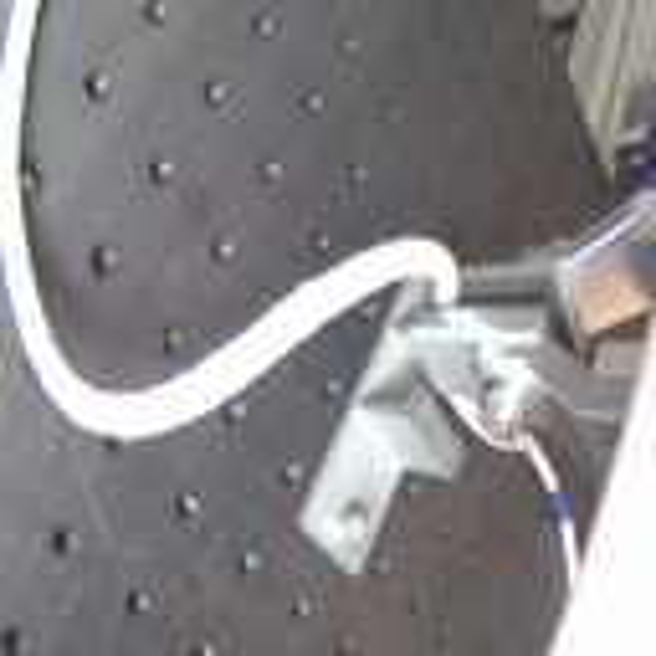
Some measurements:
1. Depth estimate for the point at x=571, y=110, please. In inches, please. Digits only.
11.1
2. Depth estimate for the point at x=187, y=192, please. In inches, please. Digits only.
5.7
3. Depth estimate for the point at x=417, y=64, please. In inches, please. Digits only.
8.0
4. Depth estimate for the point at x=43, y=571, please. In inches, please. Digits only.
4.8
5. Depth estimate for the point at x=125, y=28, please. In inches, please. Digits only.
5.3
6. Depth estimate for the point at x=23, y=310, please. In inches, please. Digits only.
4.4
